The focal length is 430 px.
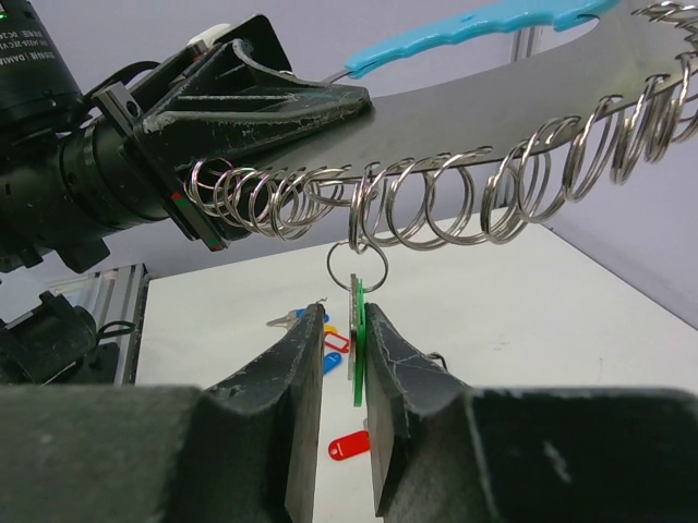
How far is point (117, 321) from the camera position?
59.3 centimetres

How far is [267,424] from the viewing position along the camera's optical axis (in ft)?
0.148

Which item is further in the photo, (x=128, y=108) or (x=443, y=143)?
(x=128, y=108)

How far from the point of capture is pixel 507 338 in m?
0.552

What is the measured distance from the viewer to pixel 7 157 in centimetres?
21.3

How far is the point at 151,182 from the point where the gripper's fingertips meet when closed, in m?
0.094

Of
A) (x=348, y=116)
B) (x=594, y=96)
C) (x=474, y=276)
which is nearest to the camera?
(x=594, y=96)

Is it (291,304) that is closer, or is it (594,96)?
(594,96)

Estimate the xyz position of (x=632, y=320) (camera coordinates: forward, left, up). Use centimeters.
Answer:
(56.7, -38.1, -7.8)

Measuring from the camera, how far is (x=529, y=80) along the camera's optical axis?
10.9 cm

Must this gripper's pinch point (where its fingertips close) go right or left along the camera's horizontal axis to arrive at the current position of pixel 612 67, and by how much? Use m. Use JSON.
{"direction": "right", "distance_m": 0.062}

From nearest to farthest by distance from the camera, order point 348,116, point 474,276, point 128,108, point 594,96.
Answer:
point 594,96, point 348,116, point 128,108, point 474,276

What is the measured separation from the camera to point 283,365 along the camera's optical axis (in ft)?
0.296

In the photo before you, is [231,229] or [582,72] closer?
[582,72]

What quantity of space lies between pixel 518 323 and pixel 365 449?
10.96 inches

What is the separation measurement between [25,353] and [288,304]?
32.2 cm

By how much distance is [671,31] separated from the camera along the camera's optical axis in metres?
0.097

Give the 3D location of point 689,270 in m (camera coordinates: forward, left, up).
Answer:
(0.560, -0.453, -0.010)

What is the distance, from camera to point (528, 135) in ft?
0.293

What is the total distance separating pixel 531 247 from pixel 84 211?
0.684 metres

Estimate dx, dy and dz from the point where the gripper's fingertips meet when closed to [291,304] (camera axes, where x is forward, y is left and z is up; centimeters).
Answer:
(48.4, 8.3, -4.5)

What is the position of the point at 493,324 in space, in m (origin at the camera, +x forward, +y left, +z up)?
(0.576, -0.196, -0.083)

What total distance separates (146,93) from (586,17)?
0.171m

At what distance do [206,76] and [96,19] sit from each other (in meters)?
0.516

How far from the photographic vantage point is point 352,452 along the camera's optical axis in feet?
1.403

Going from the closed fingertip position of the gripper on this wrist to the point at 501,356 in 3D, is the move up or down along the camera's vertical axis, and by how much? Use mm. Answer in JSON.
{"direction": "down", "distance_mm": 100}

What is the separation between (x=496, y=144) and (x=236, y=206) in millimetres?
96
